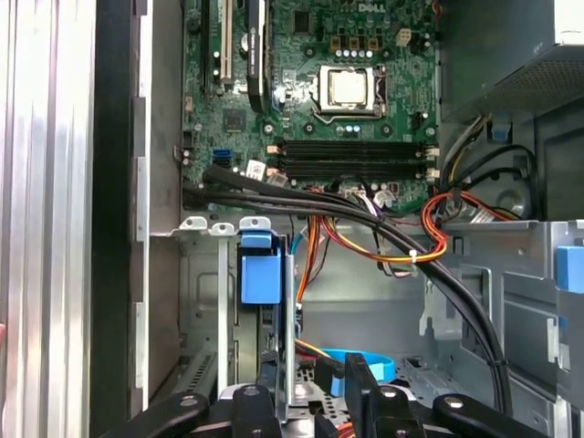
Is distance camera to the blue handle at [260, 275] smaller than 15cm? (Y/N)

N.

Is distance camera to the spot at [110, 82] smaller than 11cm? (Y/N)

N.

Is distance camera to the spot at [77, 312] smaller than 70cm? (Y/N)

Y.

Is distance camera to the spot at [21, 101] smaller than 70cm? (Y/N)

Y.

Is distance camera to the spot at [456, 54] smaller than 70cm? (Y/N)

Y.

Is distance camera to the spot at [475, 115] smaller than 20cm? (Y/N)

N.

